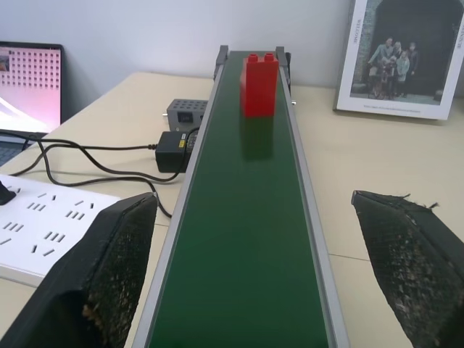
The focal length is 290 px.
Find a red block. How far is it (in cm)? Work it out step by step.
Position in the image: (258, 77)
Edge pixels: (259, 57), (259, 116)
Size in the image = 116 - 57 = 59 px
Actual size ~ 6.0 cm
Distance from the camera = focal length * actual size / size in the image = 290 * 6.0 / 59 = 29.5 cm
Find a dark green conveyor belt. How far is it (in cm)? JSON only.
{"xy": [241, 289], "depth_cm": 15.1}
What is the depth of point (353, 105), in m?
0.468
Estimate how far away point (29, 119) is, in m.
0.764
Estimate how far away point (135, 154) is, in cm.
38.6
